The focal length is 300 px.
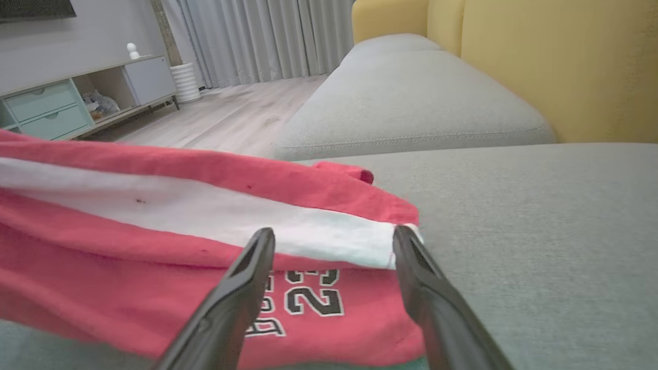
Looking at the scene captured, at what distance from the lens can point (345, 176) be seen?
20.5cm

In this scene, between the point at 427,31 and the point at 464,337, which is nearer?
the point at 464,337

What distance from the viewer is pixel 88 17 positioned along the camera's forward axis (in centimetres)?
241.1

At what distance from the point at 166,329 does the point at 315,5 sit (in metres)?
3.739

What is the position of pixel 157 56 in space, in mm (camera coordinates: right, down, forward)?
(-1510, -1127, 2683)

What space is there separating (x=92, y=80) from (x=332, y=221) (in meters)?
3.060

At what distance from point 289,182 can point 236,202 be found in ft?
0.119

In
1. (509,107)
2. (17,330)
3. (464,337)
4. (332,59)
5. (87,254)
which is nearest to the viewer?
(464,337)

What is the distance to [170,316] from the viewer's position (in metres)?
0.152

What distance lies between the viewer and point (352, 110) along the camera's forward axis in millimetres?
662

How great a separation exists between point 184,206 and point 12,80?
262.5 centimetres

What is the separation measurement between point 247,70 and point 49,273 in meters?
3.911

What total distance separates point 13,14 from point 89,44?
602mm

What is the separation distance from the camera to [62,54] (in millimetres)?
2184

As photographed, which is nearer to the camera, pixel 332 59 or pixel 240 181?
pixel 240 181

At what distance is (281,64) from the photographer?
11.890 ft

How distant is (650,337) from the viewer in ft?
0.453

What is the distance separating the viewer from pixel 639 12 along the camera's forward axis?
0.399m

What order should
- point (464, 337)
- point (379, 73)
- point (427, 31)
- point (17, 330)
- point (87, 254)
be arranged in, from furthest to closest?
point (427, 31), point (379, 73), point (17, 330), point (87, 254), point (464, 337)

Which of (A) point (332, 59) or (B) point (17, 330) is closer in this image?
(B) point (17, 330)

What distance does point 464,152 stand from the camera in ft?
1.214

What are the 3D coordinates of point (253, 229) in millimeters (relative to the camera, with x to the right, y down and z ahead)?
(-47, 28, 181)

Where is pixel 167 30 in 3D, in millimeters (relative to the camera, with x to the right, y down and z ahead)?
(-1581, -1508, 2993)
